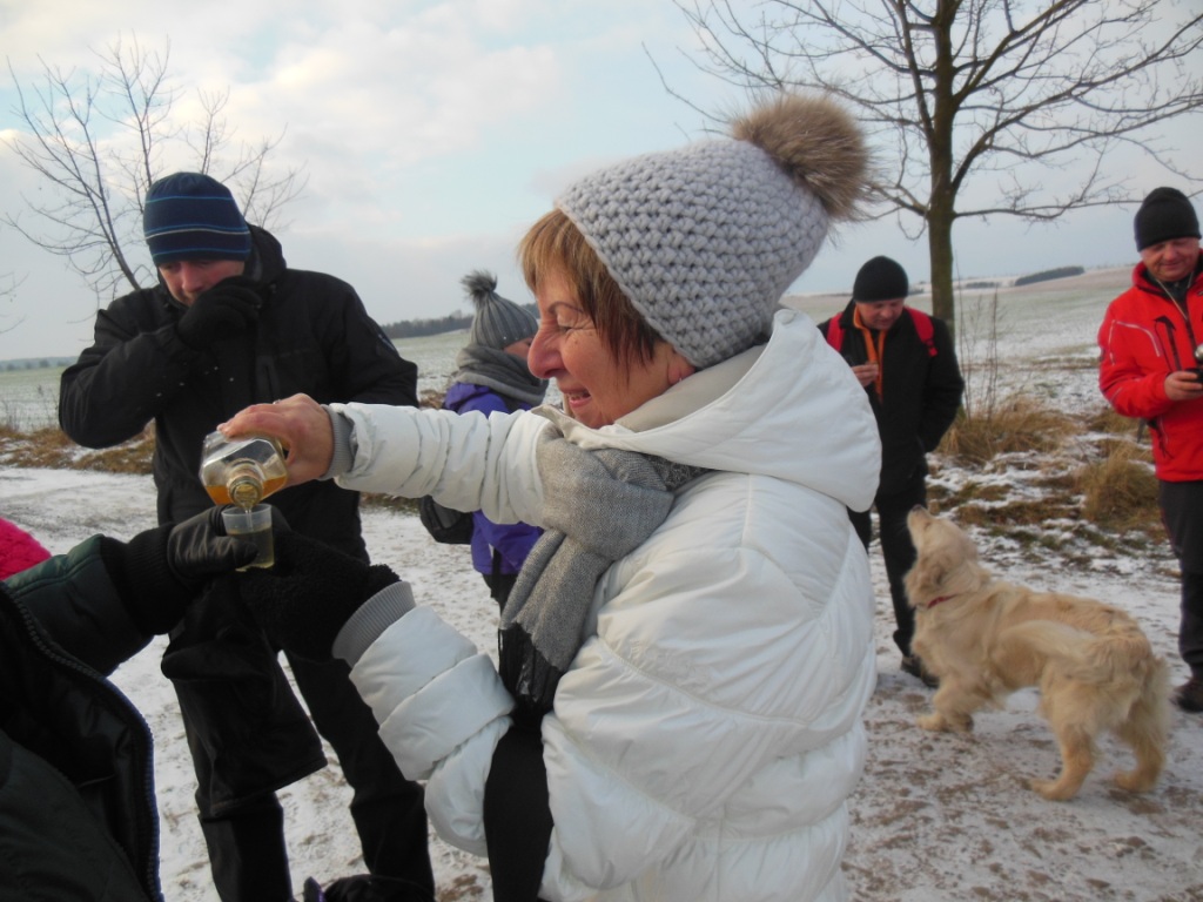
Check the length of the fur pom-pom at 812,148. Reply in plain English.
It comes to about 13.2 centimeters.
